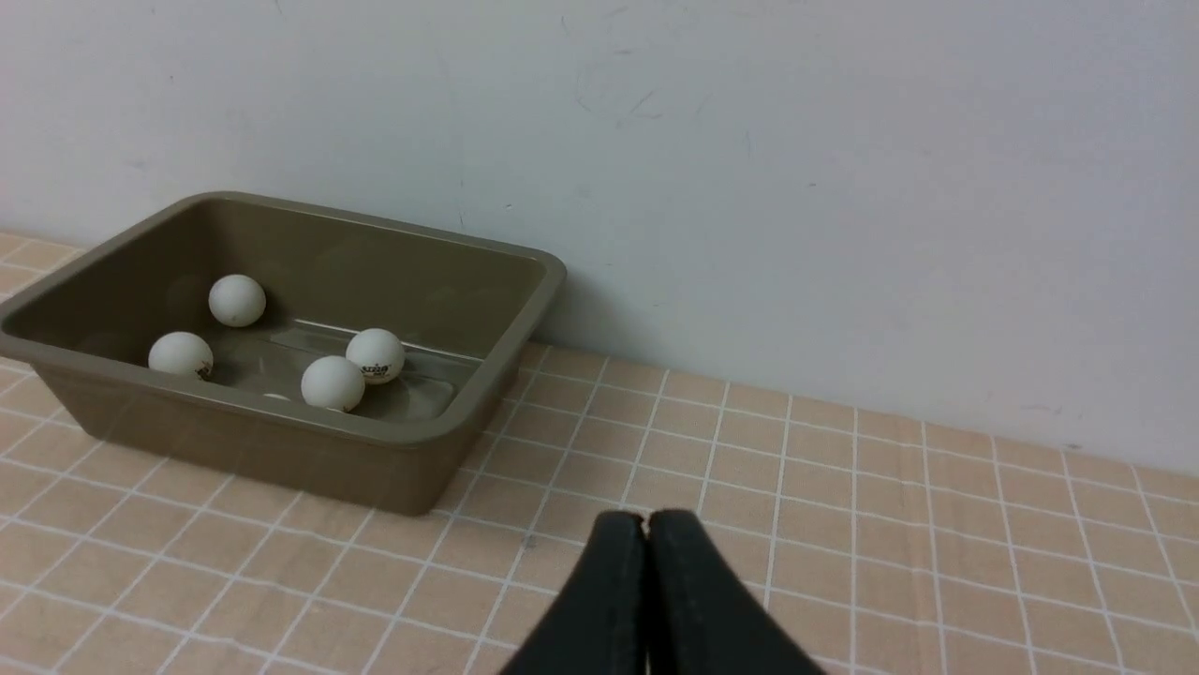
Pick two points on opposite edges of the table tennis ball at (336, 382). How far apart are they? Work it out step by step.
Physical span ≈ 4.0 cm
Opposite edges: (303, 377), (364, 387)
Apparent span = √((364 − 303)² + (387 − 377)²) = 62 px
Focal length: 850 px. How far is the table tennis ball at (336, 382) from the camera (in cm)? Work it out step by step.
Distance from the camera = focal length × physical span / apparent span = 850 × 4.0 / 62 = 54.8 cm
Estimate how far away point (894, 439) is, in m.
0.611
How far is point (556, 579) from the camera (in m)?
0.482
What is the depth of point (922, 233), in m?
0.557
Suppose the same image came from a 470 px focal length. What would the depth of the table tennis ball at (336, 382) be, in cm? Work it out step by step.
Distance from the camera = focal length × physical span / apparent span = 470 × 4.0 / 62 = 30.3 cm
